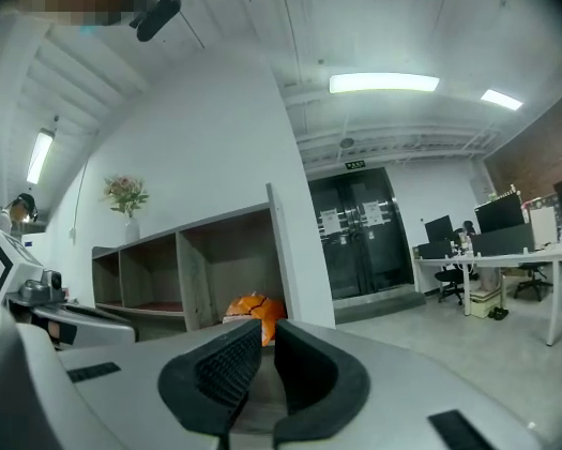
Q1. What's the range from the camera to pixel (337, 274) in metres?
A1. Roughly 2.92 metres.

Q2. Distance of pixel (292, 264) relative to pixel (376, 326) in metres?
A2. Roughly 2.45 metres.

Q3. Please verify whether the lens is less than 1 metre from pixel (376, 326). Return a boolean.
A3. False

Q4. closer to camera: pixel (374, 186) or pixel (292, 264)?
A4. Pixel (292, 264).

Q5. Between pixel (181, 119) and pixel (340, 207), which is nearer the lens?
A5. Pixel (181, 119).

